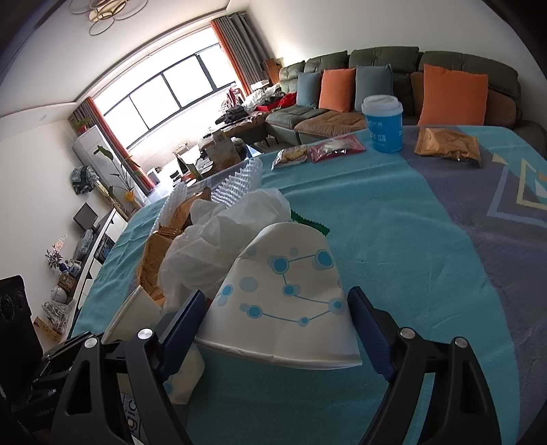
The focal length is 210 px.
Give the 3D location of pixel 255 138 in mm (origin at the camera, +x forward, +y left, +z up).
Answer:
(2275, 233, 1170)

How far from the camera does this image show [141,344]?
60mm

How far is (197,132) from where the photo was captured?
13.911 feet

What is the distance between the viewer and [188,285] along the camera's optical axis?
15.7 centimetres

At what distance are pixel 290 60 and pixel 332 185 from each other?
3.323 metres

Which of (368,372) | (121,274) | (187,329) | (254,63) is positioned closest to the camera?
(187,329)

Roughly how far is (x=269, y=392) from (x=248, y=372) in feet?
0.076

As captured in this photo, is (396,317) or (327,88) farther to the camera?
(327,88)

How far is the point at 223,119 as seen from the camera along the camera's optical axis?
3284 mm

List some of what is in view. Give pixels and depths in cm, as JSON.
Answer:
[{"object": "counter", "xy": [392, 223], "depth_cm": 17.4}]

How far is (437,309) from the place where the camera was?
0.109 meters

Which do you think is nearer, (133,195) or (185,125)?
(133,195)

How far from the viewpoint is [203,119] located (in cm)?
413.3

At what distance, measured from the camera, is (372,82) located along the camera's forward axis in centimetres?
100.2

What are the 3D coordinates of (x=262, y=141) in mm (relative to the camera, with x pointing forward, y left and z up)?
(2395, 159, 1181)

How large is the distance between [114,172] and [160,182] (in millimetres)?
1054

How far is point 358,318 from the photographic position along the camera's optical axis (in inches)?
3.56

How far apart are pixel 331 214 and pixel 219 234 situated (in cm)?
11.5
